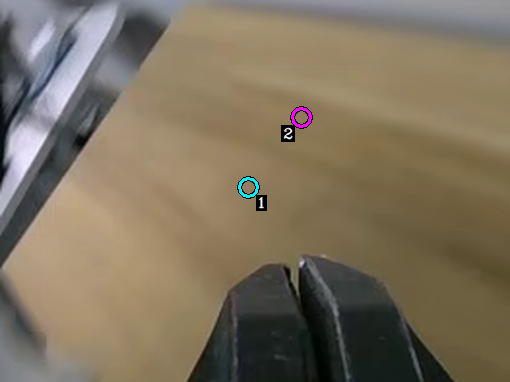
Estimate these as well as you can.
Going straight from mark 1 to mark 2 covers 5 centimeters.
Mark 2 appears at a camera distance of 47 centimeters.
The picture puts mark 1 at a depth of 47 centimeters.
